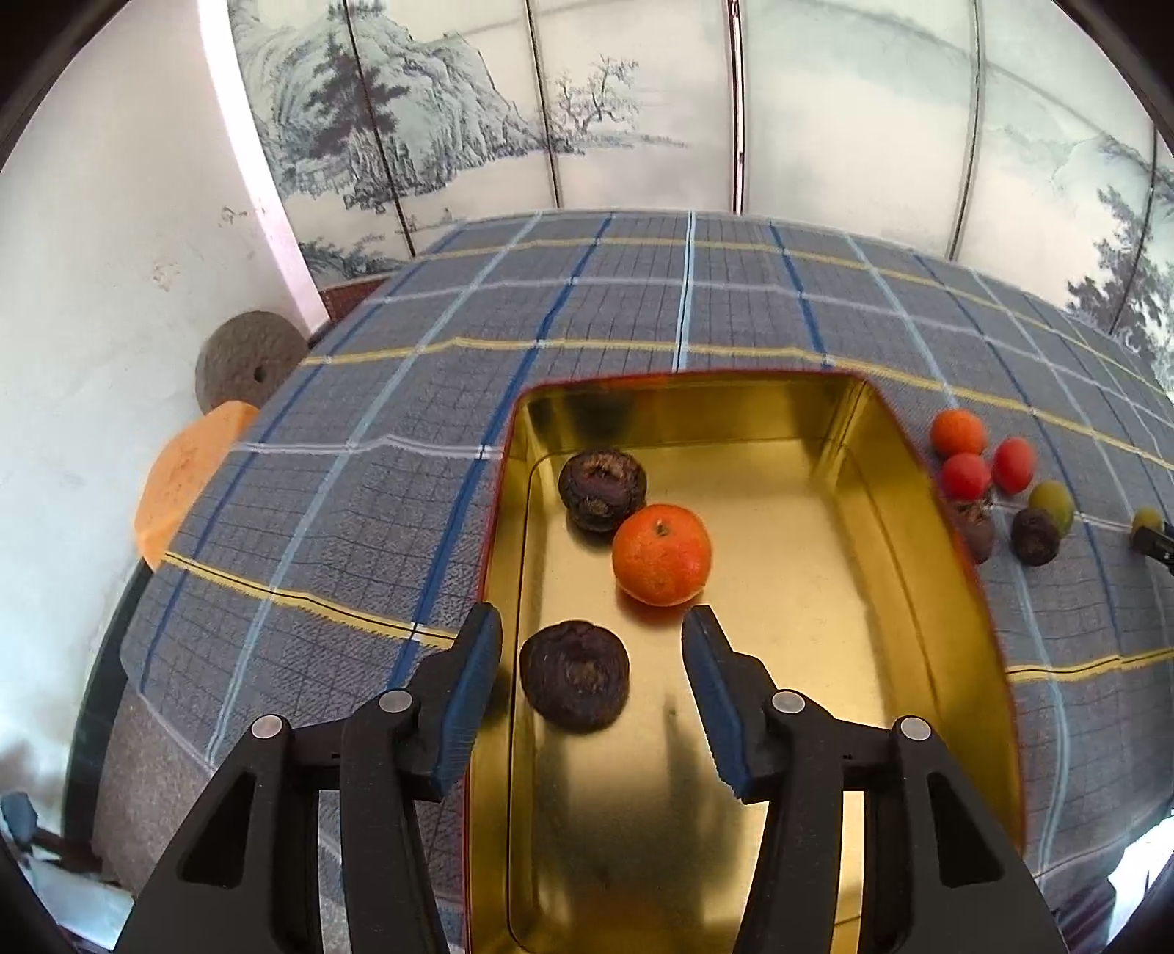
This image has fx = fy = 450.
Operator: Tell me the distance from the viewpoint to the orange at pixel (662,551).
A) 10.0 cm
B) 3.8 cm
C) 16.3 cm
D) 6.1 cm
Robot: C
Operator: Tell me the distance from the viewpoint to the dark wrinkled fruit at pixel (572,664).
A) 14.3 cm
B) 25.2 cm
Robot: A
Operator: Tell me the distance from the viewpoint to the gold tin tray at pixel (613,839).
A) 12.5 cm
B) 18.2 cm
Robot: A
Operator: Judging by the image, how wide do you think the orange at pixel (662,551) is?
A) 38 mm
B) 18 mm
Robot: A
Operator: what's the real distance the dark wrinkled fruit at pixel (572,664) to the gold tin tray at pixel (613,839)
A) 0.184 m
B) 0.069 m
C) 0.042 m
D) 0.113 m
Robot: B
